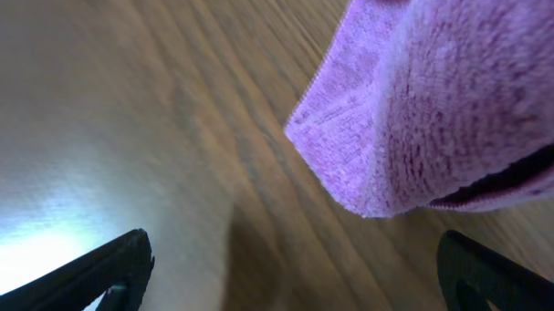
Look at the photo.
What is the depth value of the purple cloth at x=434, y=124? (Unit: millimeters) 76mm.
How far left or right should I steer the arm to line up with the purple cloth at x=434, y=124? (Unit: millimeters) Right 38mm.
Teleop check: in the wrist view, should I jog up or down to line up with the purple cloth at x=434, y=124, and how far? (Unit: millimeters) Up 44mm.
